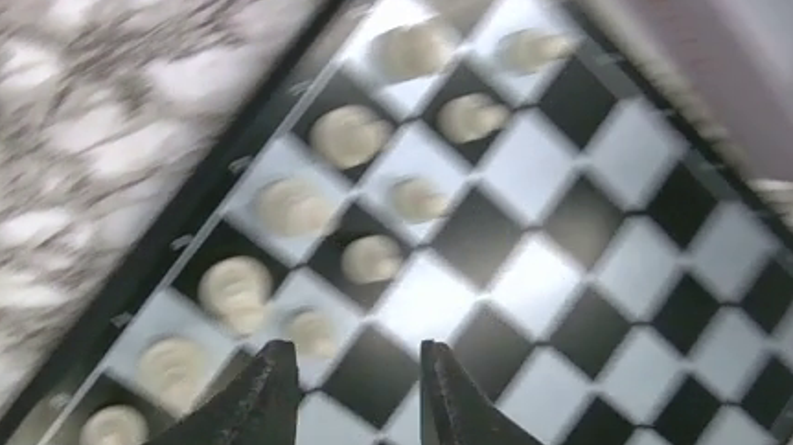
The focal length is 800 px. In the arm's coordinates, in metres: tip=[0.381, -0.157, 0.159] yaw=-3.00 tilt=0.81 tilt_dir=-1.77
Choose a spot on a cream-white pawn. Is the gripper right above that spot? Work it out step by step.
Cream-white pawn: pixel (346, 136)
Going straight down, the gripper lands at: (249, 274)
Offset right in the image ~ 0.033 m
Offset up in the image ~ 0.045 m
Image right, in the arm's axes = (cos(yaw), sin(yaw)) = (cos(-3.00), sin(-3.00)) = (-0.990, -0.141)
Image up, in the arm's axes = (-sin(yaw), cos(yaw)) = (0.141, -0.990)
Move = offset right * image right + offset up * image up = 0.033 * (-0.990, -0.141) + 0.045 * (0.141, -0.990) = (-0.026, -0.049) m
New position = tip + move = (0.381, -0.157) + (-0.026, -0.049) = (0.355, -0.206) m
Length of the move = sqrt((-0.026)**2 + (-0.049)**2) = 0.055 m
Lined up (within 0.02 m)? 0.055 >= 0.02, so no
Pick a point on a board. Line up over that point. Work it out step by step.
Board: pixel (650, 326)
Going straight down, the gripper lands at: (249, 274)
Offset right in the image ~ 0.163 m
Offset up in the image ~ -0.029 m
Image right, in the arm's axes = (cos(yaw), sin(yaw)) = (cos(-3.00), sin(-3.00)) = (-0.990, -0.141)
Image up, in the arm's axes = (-sin(yaw), cos(yaw)) = (0.141, -0.990)
Move = offset right * image right + offset up * image up = 0.163 * (-0.990, -0.141) + (-0.029) * (0.141, -0.990) = (-0.165, 0.006) m
New position = tip + move = (0.381, -0.157) + (-0.165, 0.006) = (0.216, -0.151) m
Length of the move = sqrt((-0.165)**2 + 0.006**2) = 0.165 m
Lined up before moving (within 0.02 m)? 0.165 >= 0.02, so no
